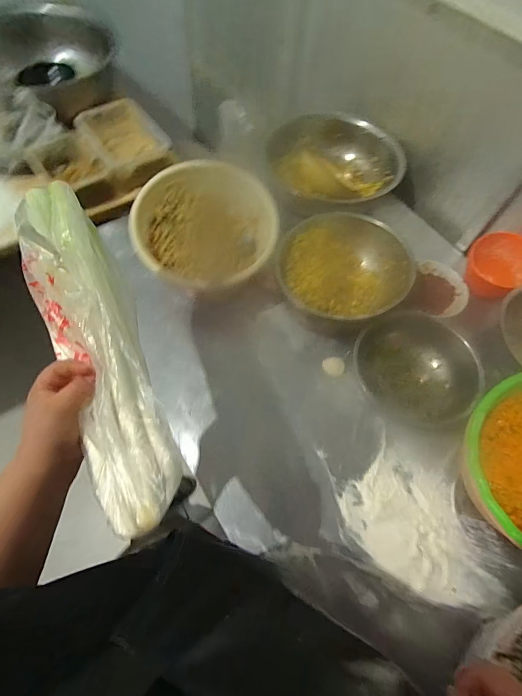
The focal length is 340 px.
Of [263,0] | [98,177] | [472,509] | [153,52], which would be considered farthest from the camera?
[153,52]

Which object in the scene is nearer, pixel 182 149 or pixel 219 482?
pixel 219 482

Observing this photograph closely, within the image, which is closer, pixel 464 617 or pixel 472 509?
pixel 464 617

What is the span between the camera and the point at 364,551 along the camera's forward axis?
1.797 feet

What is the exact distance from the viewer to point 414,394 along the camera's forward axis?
67.4 centimetres

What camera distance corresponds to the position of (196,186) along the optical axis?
2.438ft

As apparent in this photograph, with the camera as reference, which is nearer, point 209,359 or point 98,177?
point 209,359

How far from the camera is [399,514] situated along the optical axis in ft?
1.88

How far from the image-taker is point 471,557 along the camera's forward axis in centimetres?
55.3

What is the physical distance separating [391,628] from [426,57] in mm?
1100

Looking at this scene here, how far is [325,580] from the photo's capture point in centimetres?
52.9

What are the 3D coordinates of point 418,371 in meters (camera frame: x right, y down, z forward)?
(0.319, 0.047, 0.695)

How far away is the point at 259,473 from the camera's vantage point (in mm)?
604

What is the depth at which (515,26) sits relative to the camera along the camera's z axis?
0.60 m

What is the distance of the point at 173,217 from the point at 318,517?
636 millimetres

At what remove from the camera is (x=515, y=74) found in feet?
2.08

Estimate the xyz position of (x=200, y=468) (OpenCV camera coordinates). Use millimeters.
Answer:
(-106, 211, 603)

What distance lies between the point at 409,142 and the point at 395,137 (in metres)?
0.04

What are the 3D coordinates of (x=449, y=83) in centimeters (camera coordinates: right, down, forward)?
(40.9, -57.3, 74.5)

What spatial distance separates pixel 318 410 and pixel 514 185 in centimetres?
61.6

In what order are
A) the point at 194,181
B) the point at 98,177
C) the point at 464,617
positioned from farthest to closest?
the point at 98,177, the point at 194,181, the point at 464,617

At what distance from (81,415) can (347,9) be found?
112.1cm

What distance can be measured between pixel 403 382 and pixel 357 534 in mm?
297
